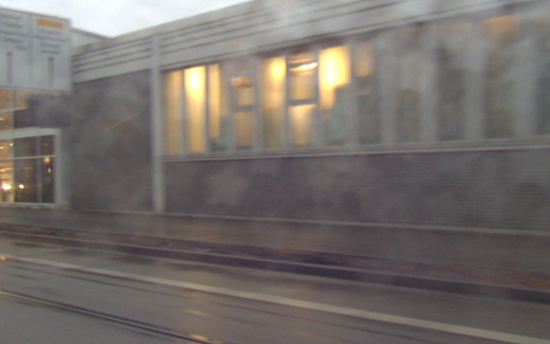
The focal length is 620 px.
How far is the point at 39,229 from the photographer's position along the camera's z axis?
16.8 metres

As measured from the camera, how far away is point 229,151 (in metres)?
17.7

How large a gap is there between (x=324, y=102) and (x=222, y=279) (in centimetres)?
587

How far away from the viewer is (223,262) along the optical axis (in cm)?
1015

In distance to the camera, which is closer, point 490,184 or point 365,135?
point 490,184

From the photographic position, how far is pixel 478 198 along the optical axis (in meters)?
12.9

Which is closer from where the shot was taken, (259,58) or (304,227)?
(304,227)

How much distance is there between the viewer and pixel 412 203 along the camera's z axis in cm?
1389

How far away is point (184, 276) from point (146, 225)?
2.55 meters

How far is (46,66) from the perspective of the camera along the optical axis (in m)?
21.4

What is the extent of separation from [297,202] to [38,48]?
11.3m

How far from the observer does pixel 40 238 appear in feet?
46.6

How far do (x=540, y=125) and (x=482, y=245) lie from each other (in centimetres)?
254

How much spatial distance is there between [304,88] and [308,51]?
95cm

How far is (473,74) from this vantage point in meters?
12.9

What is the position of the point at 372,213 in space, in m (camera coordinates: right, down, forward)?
(2.28, 0.93, 14.54)

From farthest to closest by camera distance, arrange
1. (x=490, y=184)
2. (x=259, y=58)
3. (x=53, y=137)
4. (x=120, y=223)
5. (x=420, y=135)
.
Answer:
(x=53, y=137)
(x=120, y=223)
(x=259, y=58)
(x=420, y=135)
(x=490, y=184)

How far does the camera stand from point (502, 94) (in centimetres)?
1263

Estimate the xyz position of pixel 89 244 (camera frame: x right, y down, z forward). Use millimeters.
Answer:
(-3855, 1459, 12834)

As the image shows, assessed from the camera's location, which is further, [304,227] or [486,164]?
[304,227]

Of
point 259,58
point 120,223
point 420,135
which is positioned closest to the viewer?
point 420,135

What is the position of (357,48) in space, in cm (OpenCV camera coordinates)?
(198, -288, 1495)

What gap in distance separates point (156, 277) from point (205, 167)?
396 centimetres
